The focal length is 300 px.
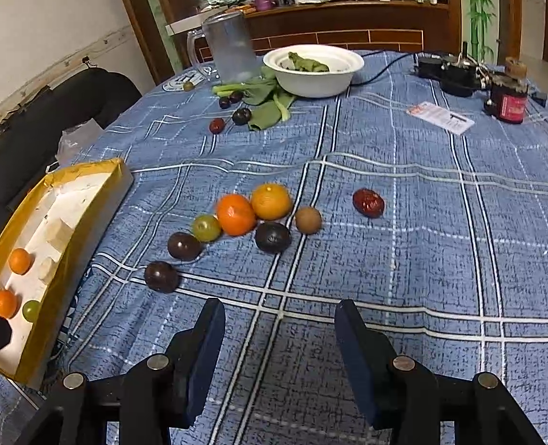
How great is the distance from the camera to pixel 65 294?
8.99 inches

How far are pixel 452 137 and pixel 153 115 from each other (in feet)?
1.679

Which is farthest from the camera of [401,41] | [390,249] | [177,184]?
[401,41]

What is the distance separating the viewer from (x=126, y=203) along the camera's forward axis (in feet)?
1.089

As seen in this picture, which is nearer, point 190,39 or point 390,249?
point 390,249

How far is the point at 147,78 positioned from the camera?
5.131ft

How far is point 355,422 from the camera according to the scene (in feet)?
0.430

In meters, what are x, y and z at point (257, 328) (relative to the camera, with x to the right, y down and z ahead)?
(-0.011, 0.071, 0.189)

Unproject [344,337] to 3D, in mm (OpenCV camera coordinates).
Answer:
(26, 42, 99)

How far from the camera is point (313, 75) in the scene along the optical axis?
358mm

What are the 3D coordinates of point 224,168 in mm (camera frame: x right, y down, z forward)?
(-56, -60, 323)

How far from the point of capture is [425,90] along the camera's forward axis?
15.03 inches

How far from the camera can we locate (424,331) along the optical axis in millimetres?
157

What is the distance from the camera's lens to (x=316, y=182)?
27.7cm

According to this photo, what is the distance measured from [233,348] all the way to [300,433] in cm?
7.2

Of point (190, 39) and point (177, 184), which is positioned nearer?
point (177, 184)

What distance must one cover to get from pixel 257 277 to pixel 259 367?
70 mm

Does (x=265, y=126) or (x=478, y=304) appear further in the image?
(x=265, y=126)

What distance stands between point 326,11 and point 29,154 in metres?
1.269

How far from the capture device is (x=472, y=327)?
150mm

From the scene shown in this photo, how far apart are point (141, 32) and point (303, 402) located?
1.721 metres

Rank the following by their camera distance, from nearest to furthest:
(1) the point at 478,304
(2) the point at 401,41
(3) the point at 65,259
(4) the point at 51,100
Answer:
(1) the point at 478,304 → (3) the point at 65,259 → (2) the point at 401,41 → (4) the point at 51,100

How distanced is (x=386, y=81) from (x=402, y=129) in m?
0.161
